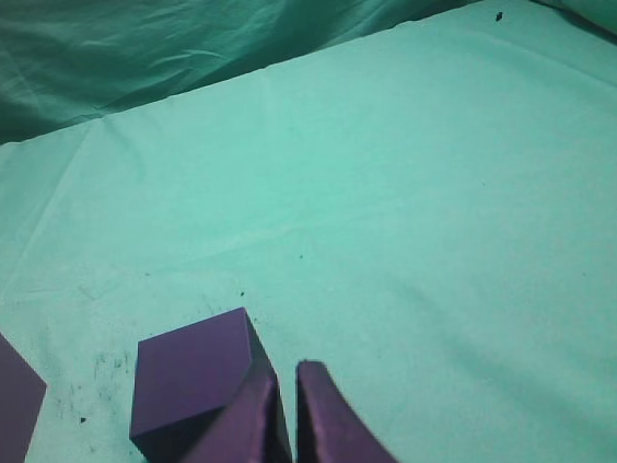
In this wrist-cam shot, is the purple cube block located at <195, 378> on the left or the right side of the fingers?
I'm going with left.

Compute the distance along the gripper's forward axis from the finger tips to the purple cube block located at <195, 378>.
I'd say 8.1 cm.

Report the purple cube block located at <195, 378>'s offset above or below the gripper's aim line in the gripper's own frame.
Shift 7.0 cm down.

